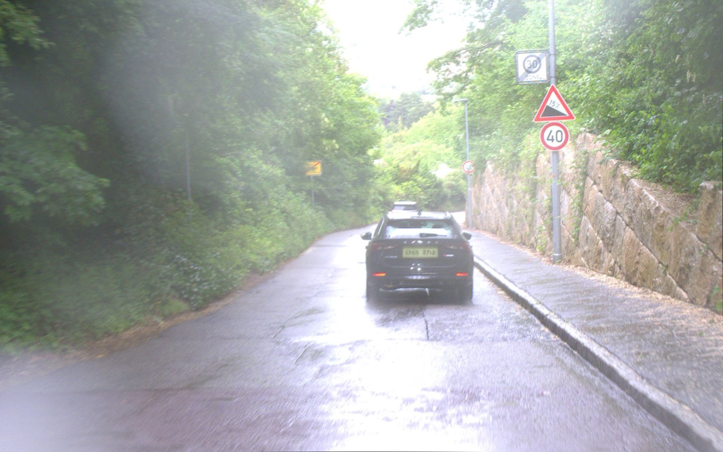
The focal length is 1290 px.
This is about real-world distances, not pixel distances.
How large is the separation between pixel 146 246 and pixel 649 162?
8.58 m

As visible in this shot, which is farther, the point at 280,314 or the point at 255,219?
the point at 255,219

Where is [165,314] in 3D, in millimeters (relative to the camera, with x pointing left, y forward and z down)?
(2540, 16904, 1215)

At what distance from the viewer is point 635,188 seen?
822 inches

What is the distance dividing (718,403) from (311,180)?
142 feet

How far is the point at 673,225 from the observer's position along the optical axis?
56.9 ft

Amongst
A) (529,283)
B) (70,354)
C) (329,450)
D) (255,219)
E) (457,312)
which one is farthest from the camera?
(255,219)

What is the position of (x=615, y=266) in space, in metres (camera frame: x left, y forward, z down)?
(-4.35, 21.86, 0.75)

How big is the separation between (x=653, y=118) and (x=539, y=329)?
5.83 meters

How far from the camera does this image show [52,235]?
50.8ft

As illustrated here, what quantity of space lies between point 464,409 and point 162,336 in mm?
6773

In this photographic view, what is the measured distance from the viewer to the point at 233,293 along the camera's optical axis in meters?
21.2

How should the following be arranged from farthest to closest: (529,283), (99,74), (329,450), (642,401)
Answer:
(529,283) → (99,74) → (642,401) → (329,450)

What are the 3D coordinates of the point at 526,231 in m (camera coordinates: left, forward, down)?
(-5.02, 38.55, 0.28)

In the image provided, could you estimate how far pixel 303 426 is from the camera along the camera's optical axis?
29.5 ft

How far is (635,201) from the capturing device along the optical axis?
20.7 m

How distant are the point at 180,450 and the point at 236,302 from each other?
12.8 metres

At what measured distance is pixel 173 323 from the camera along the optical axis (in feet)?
54.8

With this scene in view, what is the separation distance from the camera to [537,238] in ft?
116

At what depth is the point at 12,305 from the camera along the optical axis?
514 inches

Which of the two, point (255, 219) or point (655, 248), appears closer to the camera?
point (655, 248)

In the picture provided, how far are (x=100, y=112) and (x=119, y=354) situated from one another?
20.6 ft
